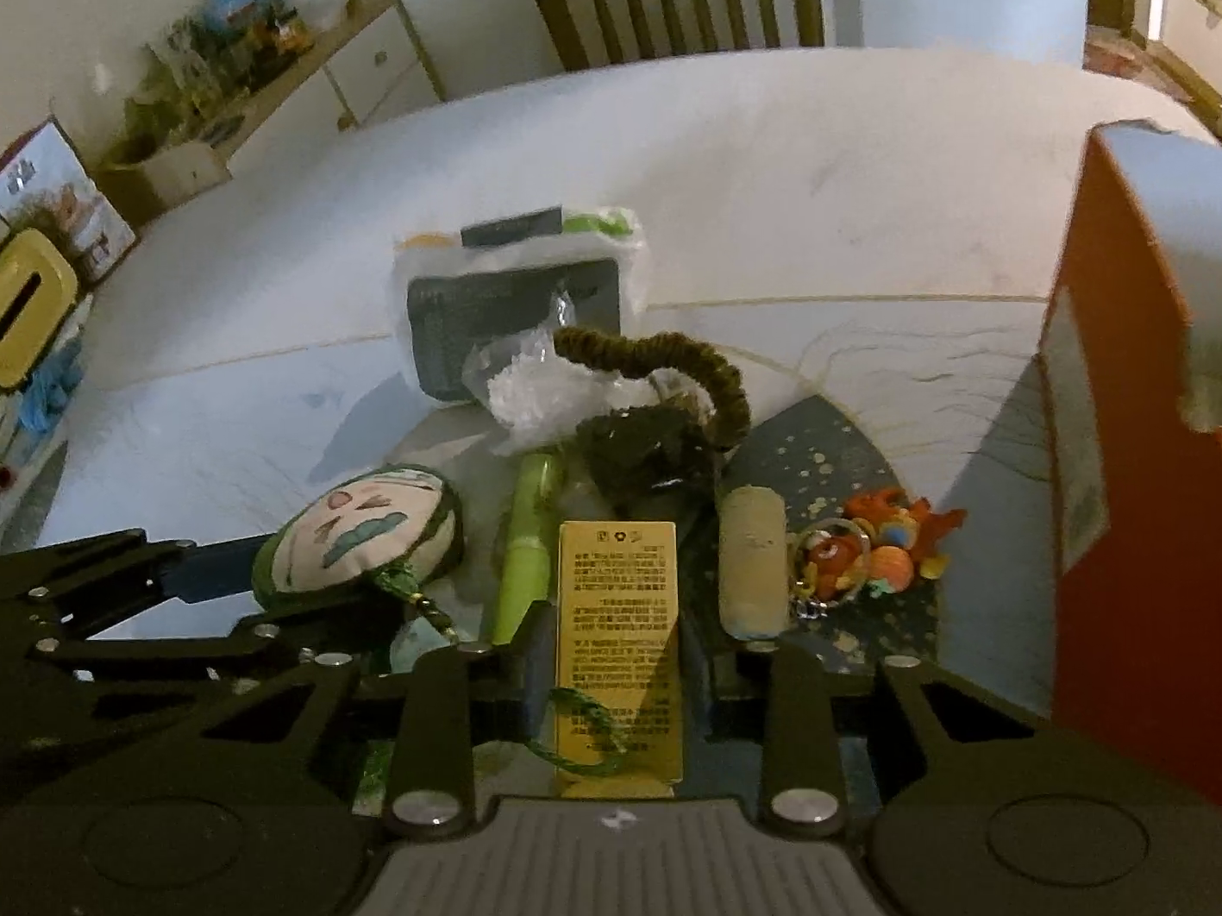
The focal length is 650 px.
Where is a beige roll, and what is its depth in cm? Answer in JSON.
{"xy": [753, 561], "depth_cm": 19.7}
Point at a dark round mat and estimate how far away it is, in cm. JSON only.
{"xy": [830, 440], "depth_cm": 24.3}
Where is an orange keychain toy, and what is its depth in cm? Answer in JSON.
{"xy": [872, 548], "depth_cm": 19.7}
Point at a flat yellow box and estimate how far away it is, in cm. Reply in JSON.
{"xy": [617, 622], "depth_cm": 12.5}
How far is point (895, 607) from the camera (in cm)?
19.1
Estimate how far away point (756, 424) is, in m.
0.26
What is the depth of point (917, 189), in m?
0.31
